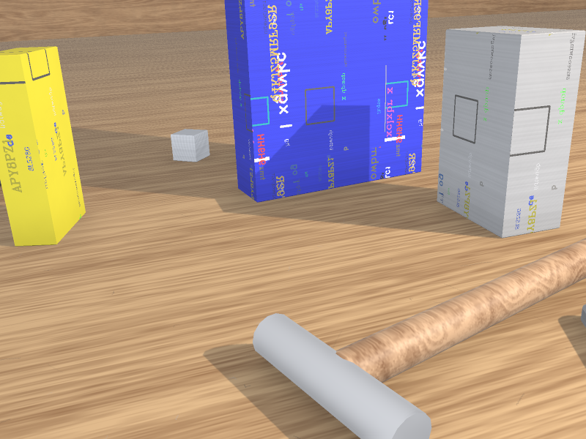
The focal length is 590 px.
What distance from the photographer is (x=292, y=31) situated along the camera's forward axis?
1.852 ft

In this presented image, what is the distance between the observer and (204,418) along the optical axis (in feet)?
0.98

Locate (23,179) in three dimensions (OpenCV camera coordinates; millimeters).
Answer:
(-226, -34, 497)

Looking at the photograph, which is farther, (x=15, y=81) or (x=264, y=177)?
(x=264, y=177)

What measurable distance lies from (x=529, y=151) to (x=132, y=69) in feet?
5.16

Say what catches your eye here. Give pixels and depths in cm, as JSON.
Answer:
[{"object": "box", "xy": [37, 148], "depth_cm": 48.8}, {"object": "cube", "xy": [190, 145], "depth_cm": 75.7}]

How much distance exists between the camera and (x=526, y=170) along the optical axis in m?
0.48

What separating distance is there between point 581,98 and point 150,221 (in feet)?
2.86

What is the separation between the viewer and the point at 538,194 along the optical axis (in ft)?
1.62

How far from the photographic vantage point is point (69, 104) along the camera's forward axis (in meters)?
1.24

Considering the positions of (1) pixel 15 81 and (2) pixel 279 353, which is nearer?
(2) pixel 279 353

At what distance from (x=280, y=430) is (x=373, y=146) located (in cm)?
41.2

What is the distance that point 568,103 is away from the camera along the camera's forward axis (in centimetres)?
47.2

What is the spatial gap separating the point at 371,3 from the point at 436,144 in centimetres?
26.8

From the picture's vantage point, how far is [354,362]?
0.30 m

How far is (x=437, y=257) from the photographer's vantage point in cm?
46.5

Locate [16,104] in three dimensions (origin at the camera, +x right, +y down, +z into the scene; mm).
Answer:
(-222, -92, 475)
